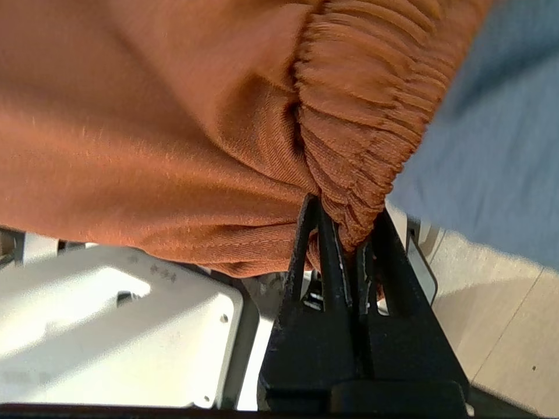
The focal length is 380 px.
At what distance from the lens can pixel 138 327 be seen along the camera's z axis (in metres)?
0.306

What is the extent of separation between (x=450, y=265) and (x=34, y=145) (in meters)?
0.827

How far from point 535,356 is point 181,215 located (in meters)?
0.939

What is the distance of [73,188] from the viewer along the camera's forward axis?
0.197m

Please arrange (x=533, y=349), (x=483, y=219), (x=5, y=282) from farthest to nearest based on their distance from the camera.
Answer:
(x=533, y=349)
(x=5, y=282)
(x=483, y=219)

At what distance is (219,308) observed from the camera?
0.382 metres

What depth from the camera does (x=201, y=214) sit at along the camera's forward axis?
0.169 meters

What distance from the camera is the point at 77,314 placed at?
368mm

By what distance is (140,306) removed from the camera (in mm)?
331

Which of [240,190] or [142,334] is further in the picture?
[142,334]

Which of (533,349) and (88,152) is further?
(533,349)

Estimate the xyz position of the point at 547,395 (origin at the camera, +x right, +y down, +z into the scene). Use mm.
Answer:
(613, 427, 807)

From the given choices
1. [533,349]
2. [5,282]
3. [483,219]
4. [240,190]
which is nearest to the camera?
[240,190]

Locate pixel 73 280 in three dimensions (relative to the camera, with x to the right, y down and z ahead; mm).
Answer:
(-185, 64, 353)

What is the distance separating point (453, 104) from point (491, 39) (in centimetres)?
3.3

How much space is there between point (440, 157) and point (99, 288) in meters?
0.336

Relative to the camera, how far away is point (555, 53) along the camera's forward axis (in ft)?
0.528

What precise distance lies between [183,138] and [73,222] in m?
0.092

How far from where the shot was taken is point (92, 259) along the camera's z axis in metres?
0.385

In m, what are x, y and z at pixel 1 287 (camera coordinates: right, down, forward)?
(-0.218, 0.061, 0.311)

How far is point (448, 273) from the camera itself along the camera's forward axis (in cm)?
83.1

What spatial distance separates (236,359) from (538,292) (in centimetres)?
70.1

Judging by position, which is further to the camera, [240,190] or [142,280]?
[142,280]
